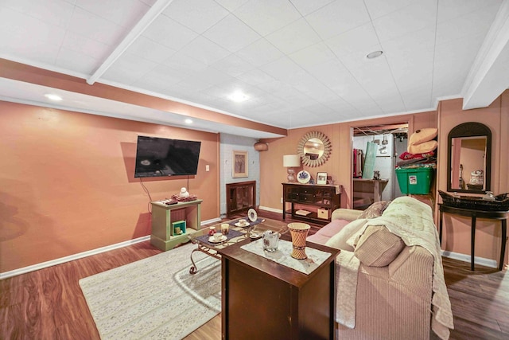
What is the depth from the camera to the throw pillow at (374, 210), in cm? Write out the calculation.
Opposite edges: (358, 218), (390, 201)
True size parallel to the image plane ≈ 42.0 cm
Size in the image = √((390 − 358)² + (218 − 201)²) = 36 px
Focal length ≈ 200 px
Depth = focal length × true size / size in the image = 200 × 42.0 / 36 = 233.3 cm
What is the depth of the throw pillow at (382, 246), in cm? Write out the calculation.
Opposite edges: (388, 229), (363, 264)
True size parallel to the image plane ≈ 27.5 cm
Size in the image = √((388 − 363)² + (264 − 229)²) = 43 px
Depth = focal length × true size / size in the image = 200 × 27.5 / 43 = 127.9 cm
